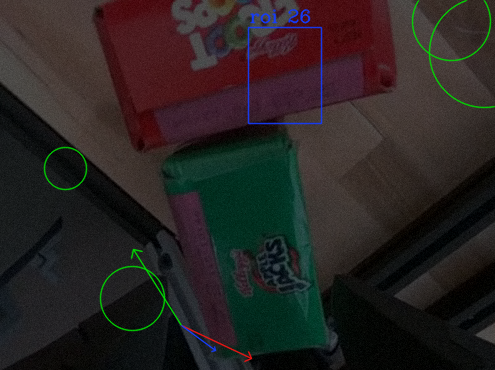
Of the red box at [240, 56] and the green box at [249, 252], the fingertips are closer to the green box.
